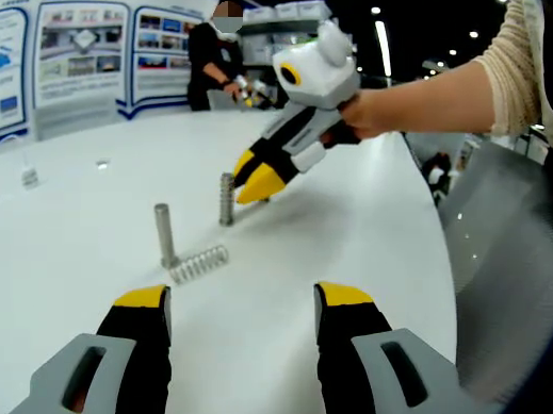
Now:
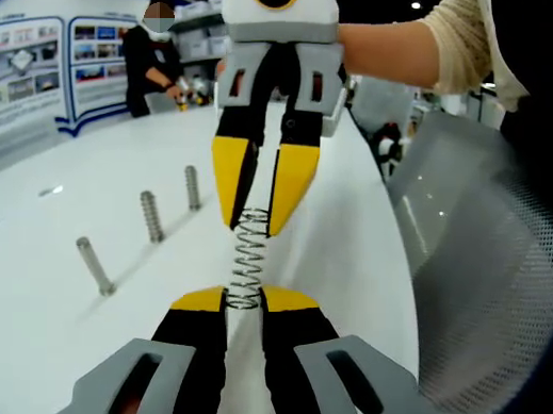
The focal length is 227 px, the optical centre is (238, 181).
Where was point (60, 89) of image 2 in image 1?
[120, 73]
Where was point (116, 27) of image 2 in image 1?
[182, 21]
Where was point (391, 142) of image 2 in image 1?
[441, 172]
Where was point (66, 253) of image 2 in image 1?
[125, 222]
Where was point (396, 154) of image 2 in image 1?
[444, 186]
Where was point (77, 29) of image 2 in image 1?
[142, 17]
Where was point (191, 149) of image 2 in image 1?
hidden
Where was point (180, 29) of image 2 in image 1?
[245, 31]
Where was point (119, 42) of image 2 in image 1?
[185, 36]
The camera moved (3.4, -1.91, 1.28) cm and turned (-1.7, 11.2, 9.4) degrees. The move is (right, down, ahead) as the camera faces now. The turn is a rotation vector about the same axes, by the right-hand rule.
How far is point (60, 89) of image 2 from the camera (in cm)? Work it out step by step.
In image 1: (120, 73)
Lens distortion: too large to triangulate
Estimated depth ~ 148.9 cm
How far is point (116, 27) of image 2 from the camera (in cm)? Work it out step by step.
In image 1: (182, 21)
Lens distortion: too large to triangulate
Estimated depth ~ 181.3 cm
